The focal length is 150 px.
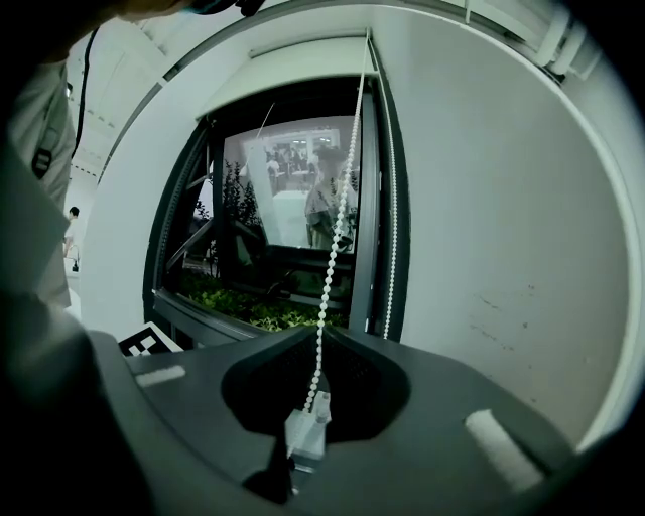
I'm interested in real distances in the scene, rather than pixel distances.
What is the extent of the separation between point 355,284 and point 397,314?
3.45 inches

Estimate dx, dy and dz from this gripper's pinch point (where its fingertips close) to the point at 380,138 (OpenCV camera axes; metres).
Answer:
(0.141, -0.332, 0.194)

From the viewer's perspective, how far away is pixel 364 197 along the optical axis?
0.284 metres

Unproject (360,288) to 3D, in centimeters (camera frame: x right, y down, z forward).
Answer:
(6.3, 6.0, 26.2)

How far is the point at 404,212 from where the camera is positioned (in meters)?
0.229

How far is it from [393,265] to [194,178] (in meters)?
0.766

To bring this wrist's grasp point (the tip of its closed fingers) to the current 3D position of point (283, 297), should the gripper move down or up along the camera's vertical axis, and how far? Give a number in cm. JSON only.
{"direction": "down", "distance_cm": 14.1}

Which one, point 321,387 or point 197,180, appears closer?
point 321,387

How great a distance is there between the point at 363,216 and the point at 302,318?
577 mm

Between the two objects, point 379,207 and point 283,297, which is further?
point 283,297

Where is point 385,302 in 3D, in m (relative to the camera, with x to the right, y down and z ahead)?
(0.095, 0.075, 0.223)

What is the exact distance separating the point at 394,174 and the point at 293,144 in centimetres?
46.1

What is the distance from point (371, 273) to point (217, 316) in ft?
1.232

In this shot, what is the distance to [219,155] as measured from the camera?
0.549 metres

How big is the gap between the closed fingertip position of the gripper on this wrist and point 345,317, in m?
0.676

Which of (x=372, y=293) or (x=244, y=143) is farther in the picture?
(x=244, y=143)

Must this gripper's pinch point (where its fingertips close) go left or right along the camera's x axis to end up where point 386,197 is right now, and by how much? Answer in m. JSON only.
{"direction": "right", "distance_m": 0.122}

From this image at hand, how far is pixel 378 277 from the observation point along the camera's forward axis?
0.266 meters

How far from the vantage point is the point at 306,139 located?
49.4 cm

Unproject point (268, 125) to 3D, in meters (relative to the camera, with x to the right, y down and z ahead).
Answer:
(-0.227, -0.527, 0.489)

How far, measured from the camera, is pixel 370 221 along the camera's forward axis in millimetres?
276

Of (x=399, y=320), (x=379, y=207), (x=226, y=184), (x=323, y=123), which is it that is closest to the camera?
(x=399, y=320)

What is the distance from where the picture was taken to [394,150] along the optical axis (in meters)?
0.244

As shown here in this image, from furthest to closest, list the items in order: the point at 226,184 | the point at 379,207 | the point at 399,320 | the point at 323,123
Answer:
the point at 226,184, the point at 323,123, the point at 379,207, the point at 399,320

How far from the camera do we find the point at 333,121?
44.8 centimetres

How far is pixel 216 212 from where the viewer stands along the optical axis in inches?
24.34

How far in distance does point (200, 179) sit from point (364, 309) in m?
0.773
